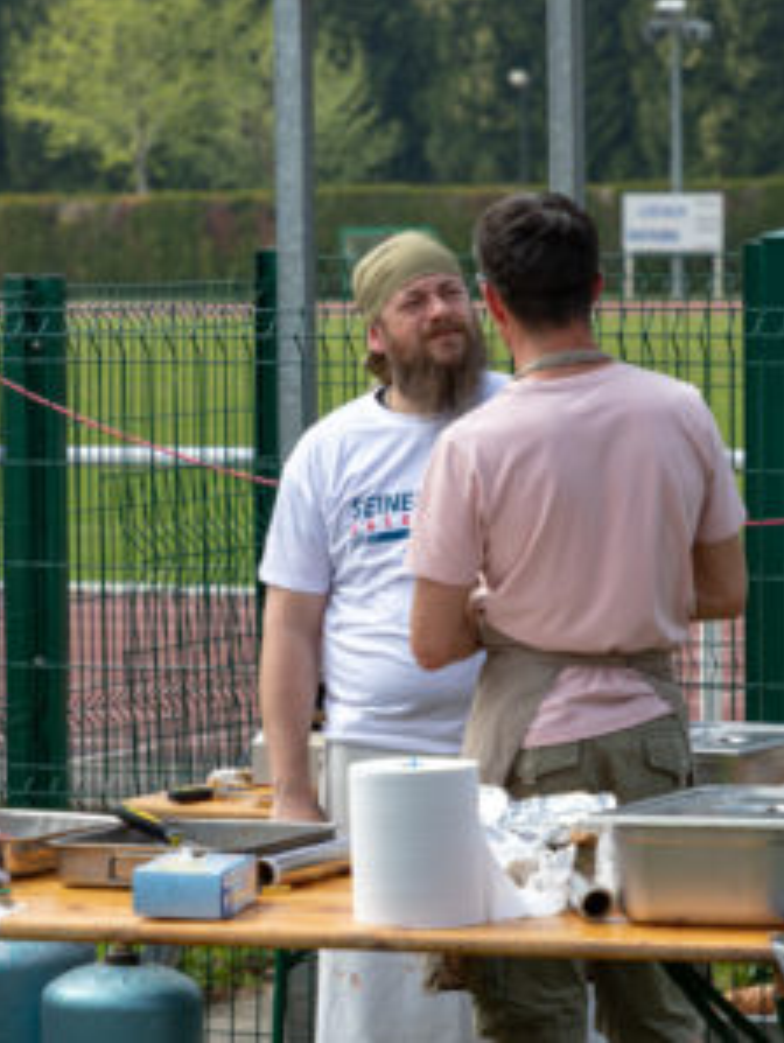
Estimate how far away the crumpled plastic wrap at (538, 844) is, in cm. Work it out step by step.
Edge pixels: (479, 805), (614, 805)
Real size ≈ 20.4 cm
Size in pixels = 614 − 479 = 135 px
Focal length ≈ 5410 px
Depth = focal length × real size / size in pixels = 5410 × 20.4 / 135 = 817.5 cm
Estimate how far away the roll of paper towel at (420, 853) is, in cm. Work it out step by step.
Edge pixels: (420, 758), (420, 929)
Real size ≈ 24.8 cm
Size in pixels = 929 − 758 = 171 px
Depth = focal length × real size / size in pixels = 5410 × 24.8 / 171 = 784.6 cm
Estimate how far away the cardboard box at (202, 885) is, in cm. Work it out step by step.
Edge pixels: (131, 883), (258, 886)
Real size ≈ 19.0 cm
Size in pixels = √((258 − 131)² + (886 − 883)²) = 127 px
Depth = focal length × real size / size in pixels = 5410 × 19.0 / 127 = 809.4 cm
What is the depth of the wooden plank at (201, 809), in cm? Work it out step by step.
Edge pixels: (125, 806), (271, 801)
Real size ≈ 29.8 cm
Size in pixels = √((271 − 125)² + (806 − 801)²) = 146 px
Depth = focal length × real size / size in pixels = 5410 × 29.8 / 146 = 1104.2 cm
